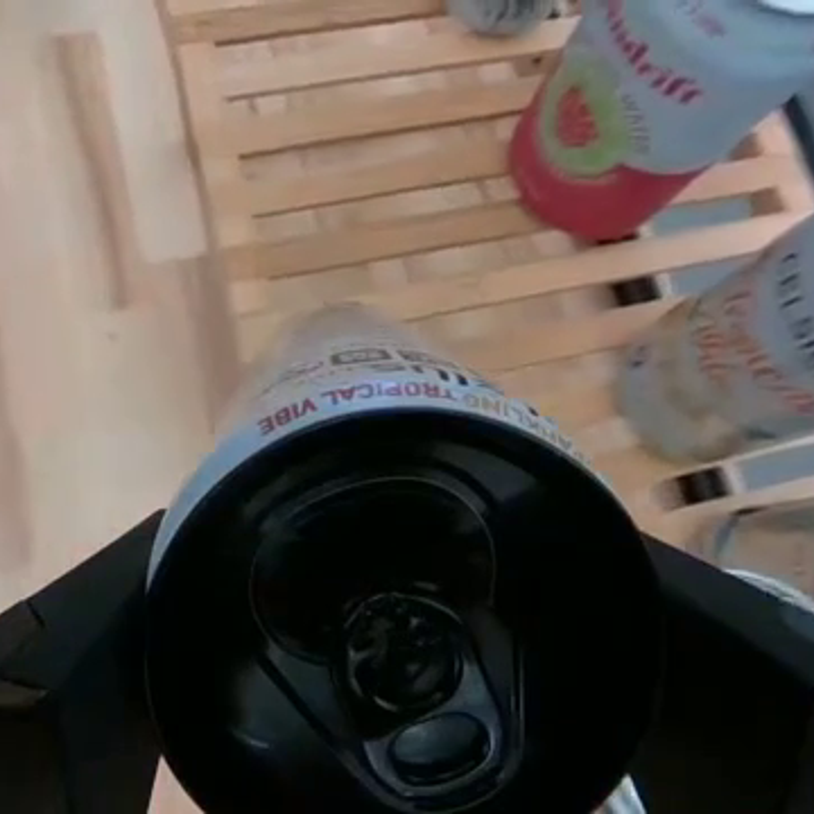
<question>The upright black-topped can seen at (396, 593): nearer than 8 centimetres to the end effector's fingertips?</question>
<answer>yep</answer>
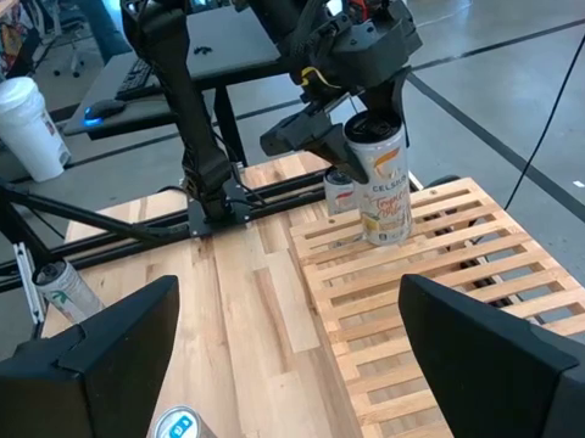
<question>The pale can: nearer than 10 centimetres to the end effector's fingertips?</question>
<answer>nope</answer>
